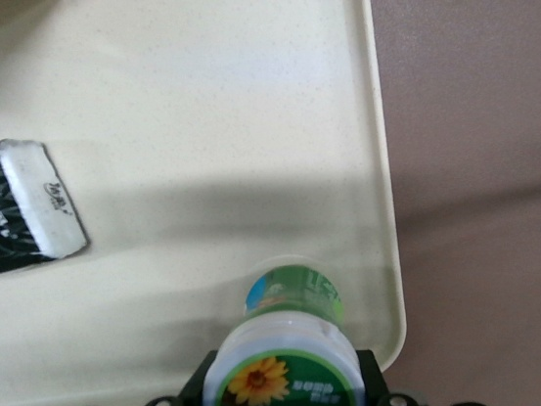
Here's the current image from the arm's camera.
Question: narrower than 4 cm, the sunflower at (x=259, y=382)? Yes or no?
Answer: yes

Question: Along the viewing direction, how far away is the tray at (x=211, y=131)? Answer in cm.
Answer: 17.6 cm

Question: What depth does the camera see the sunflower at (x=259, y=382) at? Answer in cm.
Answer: 11.7 cm

